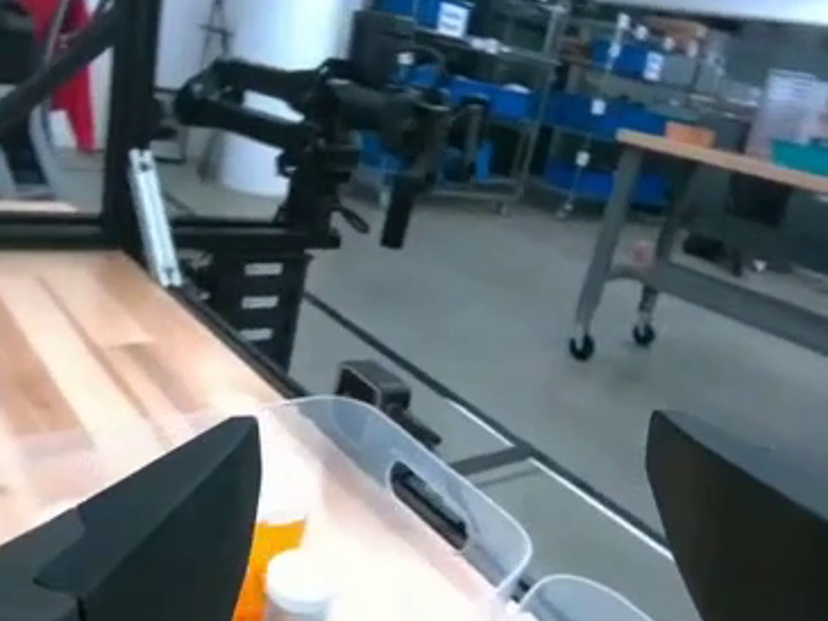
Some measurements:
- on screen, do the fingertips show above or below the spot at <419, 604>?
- The fingertips appear above the spot at <419, 604> in the frame.
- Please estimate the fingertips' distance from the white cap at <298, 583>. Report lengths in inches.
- About 7 inches straight-line.
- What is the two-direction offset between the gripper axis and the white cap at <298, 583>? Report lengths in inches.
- You'd move 2 inches left and 5 inches down.
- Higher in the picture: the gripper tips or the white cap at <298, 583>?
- The gripper tips are higher in the picture.
